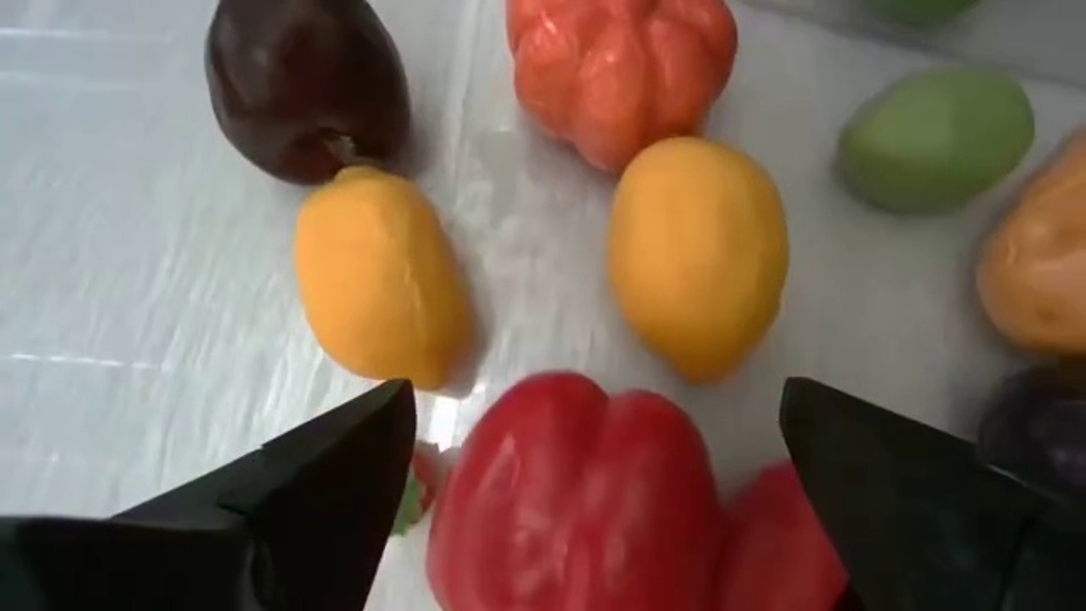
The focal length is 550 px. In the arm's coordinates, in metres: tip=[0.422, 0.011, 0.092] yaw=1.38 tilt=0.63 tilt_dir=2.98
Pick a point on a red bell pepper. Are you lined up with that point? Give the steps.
Red bell pepper: pixel (577, 499)
Spot straight below the gripper: (590, 420)
Gap right in the image ≈ -0.004 m
Gap up in the image ≈ -0.019 m
Image right, in the arm's axes = (cos(yaw), sin(yaw)) = (cos(1.38), sin(1.38)) = (0.190, 0.982)
Image up, in the arm's axes = (-sin(yaw), cos(yaw)) = (-0.982, 0.190)
Move = gap right · image right + gap up · image up = -0.004 · (0.190, 0.982) + (-0.019) · (-0.982, 0.190) = (0.018, -0.008) m
New position = tip + move = (0.422, 0.011) + (0.018, -0.008) = (0.440, 0.003) m
Distance to move = √(0.018² + (-0.008)²) = 0.01970 m
Lined up (within 0.02 m)? 0.01970 < 0.02, so yes
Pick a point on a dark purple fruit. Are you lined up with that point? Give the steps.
Dark purple fruit: pixel (306, 85)
Spot straight below the gripper: (590, 420)
Gap right in the image ≈ -0.087 m
Gap up in the image ≈ 0.104 m
Image right, in the arm's axes = (cos(yaw), sin(yaw)) = (cos(1.38), sin(1.38)) = (0.190, 0.982)
Image up, in the arm's axes = (-sin(yaw), cos(yaw)) = (-0.982, 0.190)
Move = gap right · image right + gap up · image up = -0.087 · (0.190, 0.982) + 0.104 · (-0.982, 0.190) = (-0.119, -0.066) m
New position = tip + move = (0.422, 0.011) + (-0.119, -0.066) = (0.303, -0.055) m
Distance to move = √((-0.119)² + (-0.066)²) = 0.136 m
Lined up (within 0.02 m)? 0.136 ≥ 0.02, so no
